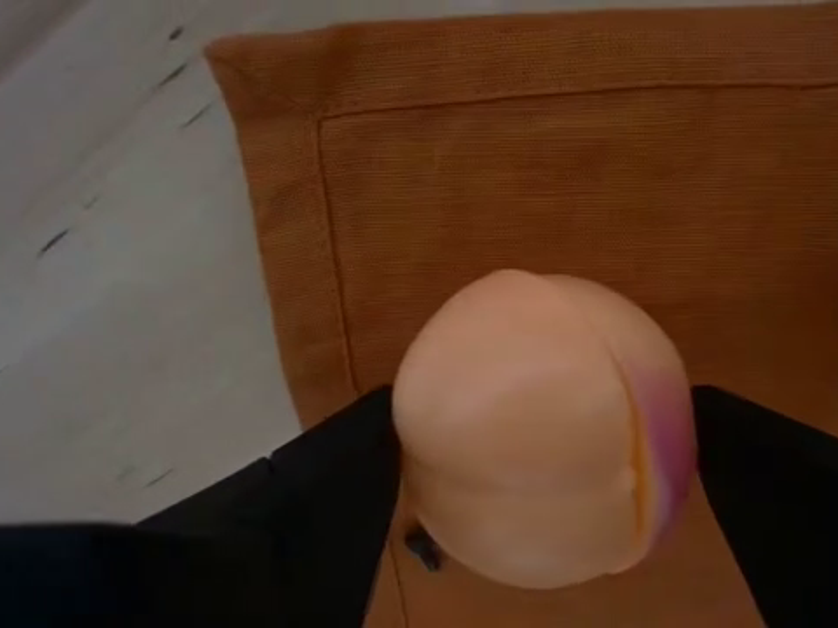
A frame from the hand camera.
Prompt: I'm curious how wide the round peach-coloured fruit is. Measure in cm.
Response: 4.7 cm.

